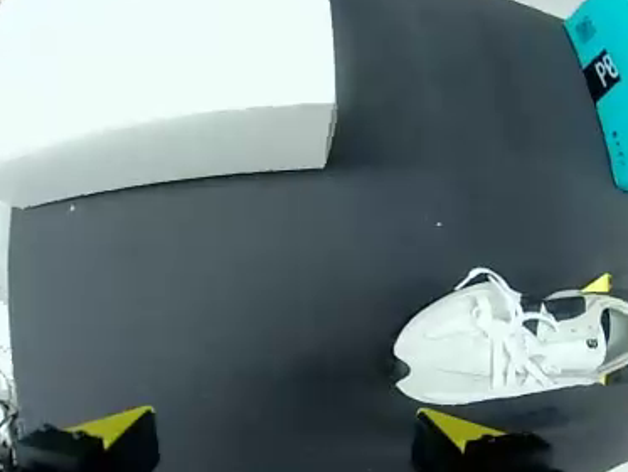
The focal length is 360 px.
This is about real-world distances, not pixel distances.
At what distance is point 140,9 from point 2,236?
4.803ft

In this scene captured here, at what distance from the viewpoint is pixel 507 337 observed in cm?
25.2

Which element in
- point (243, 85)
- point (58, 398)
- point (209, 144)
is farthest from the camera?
point (58, 398)

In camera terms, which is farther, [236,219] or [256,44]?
[236,219]

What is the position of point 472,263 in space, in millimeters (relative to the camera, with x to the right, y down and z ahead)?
(161, 23, 335)

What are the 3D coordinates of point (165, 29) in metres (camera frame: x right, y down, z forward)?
(-0.102, -0.157, 0.214)

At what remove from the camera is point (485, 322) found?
0.260 metres

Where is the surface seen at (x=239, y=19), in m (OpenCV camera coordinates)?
(-0.047, -0.156, 0.214)

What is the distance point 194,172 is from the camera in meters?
0.317

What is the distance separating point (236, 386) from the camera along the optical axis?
315 millimetres

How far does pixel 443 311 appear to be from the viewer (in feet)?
0.916

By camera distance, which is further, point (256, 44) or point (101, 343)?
point (101, 343)

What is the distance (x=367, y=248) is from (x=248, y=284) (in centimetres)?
11.8

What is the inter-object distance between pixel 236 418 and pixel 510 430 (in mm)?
304

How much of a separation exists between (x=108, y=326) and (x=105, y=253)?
0.257 ft

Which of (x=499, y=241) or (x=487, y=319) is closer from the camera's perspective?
(x=487, y=319)

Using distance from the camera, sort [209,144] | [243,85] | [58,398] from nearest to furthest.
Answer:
[243,85]
[209,144]
[58,398]

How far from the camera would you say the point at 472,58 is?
37.3 cm

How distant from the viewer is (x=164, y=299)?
1.072 ft

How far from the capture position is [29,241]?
1.094 ft

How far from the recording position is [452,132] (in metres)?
0.356

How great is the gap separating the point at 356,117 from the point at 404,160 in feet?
0.219

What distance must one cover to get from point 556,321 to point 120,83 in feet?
1.271
